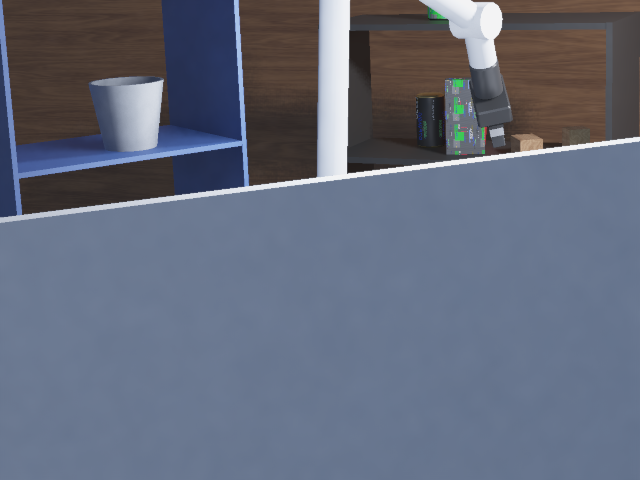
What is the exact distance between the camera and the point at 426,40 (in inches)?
160.31

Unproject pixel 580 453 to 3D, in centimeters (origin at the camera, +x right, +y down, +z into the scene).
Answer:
(26.1, 21.4, 142.0)

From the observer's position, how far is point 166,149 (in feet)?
5.249

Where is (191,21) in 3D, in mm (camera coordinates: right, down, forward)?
(-153, -261, 1691)

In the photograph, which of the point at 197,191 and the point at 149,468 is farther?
the point at 197,191

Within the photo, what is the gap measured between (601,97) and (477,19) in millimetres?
1968

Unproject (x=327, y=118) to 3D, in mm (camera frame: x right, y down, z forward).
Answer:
(10, -161, 1877)

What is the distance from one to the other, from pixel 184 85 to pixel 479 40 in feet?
1.680

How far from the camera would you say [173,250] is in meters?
1.203

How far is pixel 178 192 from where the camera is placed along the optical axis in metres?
1.795

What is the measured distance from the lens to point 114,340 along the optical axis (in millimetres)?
1197

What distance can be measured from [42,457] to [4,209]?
0.416m

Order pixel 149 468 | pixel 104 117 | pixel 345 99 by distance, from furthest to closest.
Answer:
pixel 345 99 > pixel 104 117 > pixel 149 468

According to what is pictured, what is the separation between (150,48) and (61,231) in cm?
336.8

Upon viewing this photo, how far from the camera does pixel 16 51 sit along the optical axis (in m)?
4.674

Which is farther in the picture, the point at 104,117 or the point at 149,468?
the point at 104,117

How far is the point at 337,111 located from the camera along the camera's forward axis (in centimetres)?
187.5

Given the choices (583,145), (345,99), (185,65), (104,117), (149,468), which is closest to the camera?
(149,468)

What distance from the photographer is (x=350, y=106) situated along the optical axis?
131.16 inches

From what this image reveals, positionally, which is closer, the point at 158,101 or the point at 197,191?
the point at 158,101

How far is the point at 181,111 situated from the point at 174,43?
0.084 m

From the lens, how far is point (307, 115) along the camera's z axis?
428.5 centimetres

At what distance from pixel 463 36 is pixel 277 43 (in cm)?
226.8
